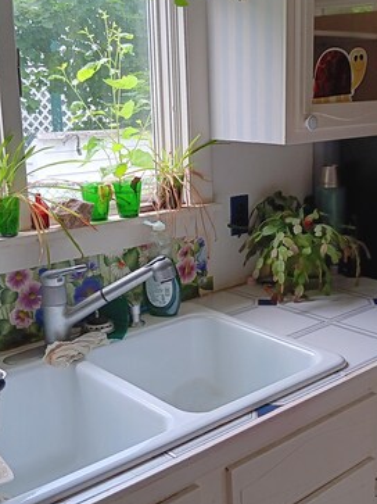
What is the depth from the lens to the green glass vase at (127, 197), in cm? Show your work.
Opposite edges: (127, 180), (127, 218)
Physical span across the line of sight ~ 9.3 cm
Span in the image = 218 - 180 = 38 px
Focal length ~ 690 px
Distance from the camera = focal length * physical span / span in the image = 690 * 9.3 / 38 = 168.9 cm
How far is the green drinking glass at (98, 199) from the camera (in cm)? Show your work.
Opposite edges: (95, 182), (95, 222)
Physical span across the line of sight ~ 9.4 cm
Span in the image = 222 - 182 = 40 px
Distance from the camera = focal length * physical span / span in the image = 690 * 9.4 / 40 = 162.2 cm
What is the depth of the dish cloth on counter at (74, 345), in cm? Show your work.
Opposite edges: (42, 358), (110, 332)
Physical span across the line of sight ~ 15.6 cm
Span in the image = sqrt((110 - 42)**2 + (358 - 332)**2) = 73 px
Distance from the camera = focal length * physical span / span in the image = 690 * 15.6 / 73 = 147.5 cm
